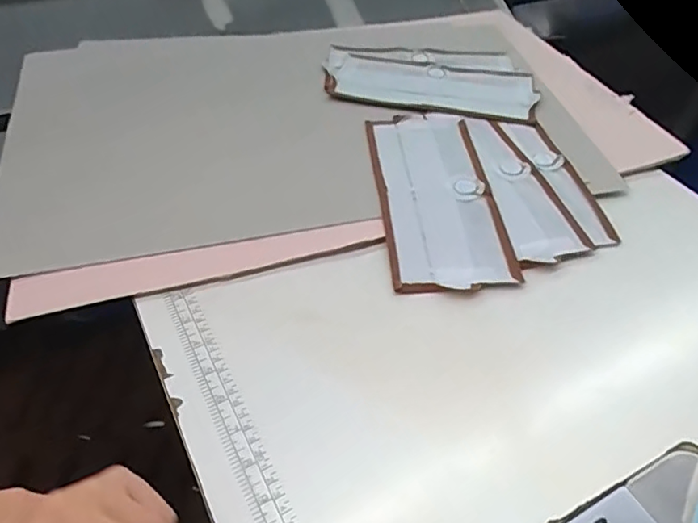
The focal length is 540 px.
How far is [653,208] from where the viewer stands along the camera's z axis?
20.23 inches

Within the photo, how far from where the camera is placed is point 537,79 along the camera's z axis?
652 millimetres

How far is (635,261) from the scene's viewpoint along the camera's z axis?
468 millimetres

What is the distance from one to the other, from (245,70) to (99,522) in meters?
0.55

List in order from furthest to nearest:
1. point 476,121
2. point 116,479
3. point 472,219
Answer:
point 476,121 > point 472,219 > point 116,479

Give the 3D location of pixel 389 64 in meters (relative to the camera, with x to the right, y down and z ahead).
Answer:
(0.051, -0.247, 0.673)

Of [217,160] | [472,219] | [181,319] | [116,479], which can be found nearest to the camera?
[116,479]

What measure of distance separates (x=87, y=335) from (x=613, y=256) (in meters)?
0.68

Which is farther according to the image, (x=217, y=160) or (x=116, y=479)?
(x=217, y=160)

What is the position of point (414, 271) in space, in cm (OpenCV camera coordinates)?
(5.5, 0.8, 44.8)

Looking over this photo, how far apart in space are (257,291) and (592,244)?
295 millimetres

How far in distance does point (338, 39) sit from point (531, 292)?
1.483 ft

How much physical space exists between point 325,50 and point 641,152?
0.39m

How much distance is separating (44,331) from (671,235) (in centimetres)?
77.1

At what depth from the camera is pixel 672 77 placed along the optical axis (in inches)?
54.38

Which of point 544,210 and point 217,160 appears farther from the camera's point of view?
point 217,160

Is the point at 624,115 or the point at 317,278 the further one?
the point at 624,115

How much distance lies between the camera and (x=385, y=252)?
46.3 cm

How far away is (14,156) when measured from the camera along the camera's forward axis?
52.9 centimetres

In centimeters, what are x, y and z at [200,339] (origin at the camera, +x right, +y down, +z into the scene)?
(-11.1, 5.8, 40.3)

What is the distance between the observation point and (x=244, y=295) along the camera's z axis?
42.7 cm

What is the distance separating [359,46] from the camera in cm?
70.7

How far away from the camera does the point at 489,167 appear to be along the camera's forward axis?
1.744 ft
